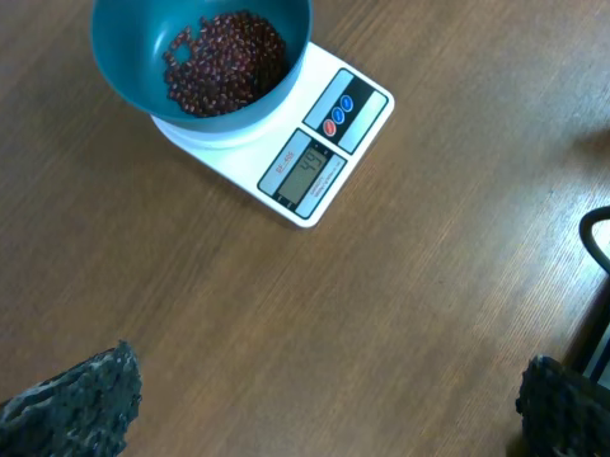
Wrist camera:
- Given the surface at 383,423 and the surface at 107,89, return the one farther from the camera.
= surface at 107,89
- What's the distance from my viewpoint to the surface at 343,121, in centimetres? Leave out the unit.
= 38
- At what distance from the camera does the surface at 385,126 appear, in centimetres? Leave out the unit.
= 40
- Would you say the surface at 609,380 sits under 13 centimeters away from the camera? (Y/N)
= N
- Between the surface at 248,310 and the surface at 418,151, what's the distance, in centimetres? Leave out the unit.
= 22
